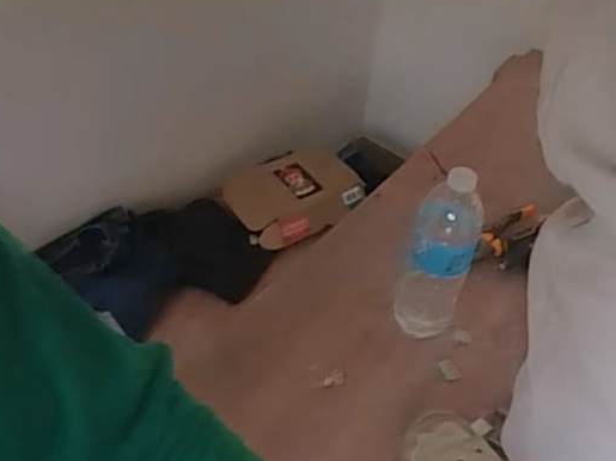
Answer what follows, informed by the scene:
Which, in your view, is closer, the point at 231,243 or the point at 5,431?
the point at 5,431

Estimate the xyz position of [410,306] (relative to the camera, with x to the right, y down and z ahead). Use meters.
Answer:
(0.133, 0.098, 0.870)

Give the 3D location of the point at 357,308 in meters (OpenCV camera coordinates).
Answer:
(0.065, 0.104, 0.892)

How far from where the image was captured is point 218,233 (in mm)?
1578

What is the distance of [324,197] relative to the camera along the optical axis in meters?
1.691

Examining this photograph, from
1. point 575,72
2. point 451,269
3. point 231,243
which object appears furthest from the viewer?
point 231,243

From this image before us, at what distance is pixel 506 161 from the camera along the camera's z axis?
3.765 feet

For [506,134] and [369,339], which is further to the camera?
[506,134]

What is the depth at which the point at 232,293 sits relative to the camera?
5.195ft

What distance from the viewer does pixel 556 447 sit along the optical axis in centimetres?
41.4

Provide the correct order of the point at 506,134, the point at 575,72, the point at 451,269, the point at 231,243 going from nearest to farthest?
the point at 575,72 → the point at 451,269 → the point at 506,134 → the point at 231,243

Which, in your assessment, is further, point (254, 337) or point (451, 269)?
point (254, 337)

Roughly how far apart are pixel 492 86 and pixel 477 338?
58.5 centimetres

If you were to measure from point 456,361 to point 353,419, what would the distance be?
162 millimetres

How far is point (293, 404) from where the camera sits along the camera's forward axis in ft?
2.683

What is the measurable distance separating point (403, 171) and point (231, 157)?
1.932 ft

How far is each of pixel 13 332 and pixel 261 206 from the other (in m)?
1.420

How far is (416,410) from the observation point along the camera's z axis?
803 mm

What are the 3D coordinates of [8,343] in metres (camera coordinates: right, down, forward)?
(-0.127, 0.048, 0.282)

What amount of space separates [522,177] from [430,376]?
45.9 centimetres

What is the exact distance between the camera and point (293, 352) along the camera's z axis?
0.831 metres

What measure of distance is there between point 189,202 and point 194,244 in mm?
103

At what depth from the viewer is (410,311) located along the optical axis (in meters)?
0.876
